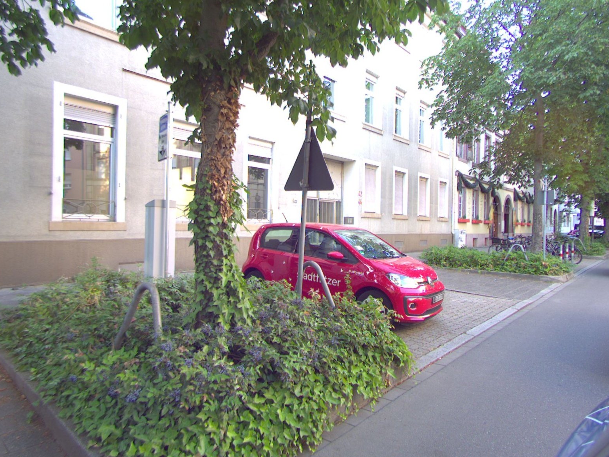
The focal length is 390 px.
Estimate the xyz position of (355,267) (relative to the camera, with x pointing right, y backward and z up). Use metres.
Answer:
(0.75, -5.76, -0.55)

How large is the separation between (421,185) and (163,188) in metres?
23.9

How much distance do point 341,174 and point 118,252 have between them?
9.47 metres

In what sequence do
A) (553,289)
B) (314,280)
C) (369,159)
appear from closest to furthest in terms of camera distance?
(314,280)
(553,289)
(369,159)

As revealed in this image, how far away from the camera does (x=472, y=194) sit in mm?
25046

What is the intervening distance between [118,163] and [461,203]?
20392 mm

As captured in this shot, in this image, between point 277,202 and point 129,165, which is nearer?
point 129,165

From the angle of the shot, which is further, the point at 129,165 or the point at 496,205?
the point at 496,205

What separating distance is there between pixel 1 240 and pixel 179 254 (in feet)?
11.8

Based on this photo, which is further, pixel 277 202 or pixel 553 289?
pixel 277 202

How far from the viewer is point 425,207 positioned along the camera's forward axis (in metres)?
20.3

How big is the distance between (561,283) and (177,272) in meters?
10.1

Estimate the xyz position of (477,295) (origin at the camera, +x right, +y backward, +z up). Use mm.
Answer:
(3701, -8511, -1381)

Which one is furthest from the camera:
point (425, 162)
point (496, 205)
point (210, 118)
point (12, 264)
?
point (496, 205)

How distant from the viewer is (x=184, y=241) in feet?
31.1

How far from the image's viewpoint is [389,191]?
56.4ft

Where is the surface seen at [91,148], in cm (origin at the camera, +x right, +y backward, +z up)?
(-790, -1404, 285)

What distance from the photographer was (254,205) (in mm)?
13789

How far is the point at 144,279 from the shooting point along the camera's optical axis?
18.6ft

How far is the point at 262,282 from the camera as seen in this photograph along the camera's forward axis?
22.9ft

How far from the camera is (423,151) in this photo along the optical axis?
19.7 m

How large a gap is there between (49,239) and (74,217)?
2.21 feet

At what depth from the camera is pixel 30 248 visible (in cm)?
703
